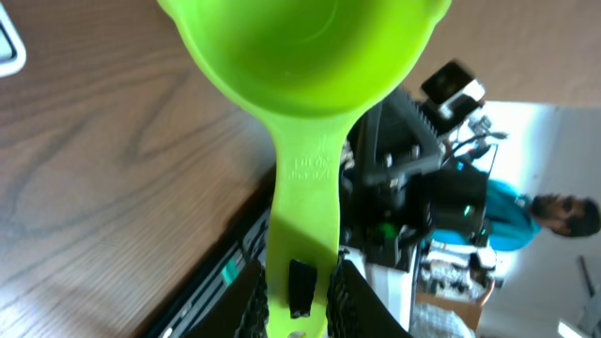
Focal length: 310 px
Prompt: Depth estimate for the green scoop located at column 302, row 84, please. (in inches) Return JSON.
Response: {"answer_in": 2.9}

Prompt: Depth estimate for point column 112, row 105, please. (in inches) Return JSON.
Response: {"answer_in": 9.7}

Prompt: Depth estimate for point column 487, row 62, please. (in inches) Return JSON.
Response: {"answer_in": 28.5}

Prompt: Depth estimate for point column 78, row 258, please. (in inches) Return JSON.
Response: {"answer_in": 9.4}

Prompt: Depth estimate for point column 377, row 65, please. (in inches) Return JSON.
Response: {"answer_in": 2.9}

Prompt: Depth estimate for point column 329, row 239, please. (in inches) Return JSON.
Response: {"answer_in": 3.4}

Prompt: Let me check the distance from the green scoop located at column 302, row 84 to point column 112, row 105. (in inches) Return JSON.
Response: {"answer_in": 9.2}

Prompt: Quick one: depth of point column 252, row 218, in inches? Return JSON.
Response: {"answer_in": 16.5}

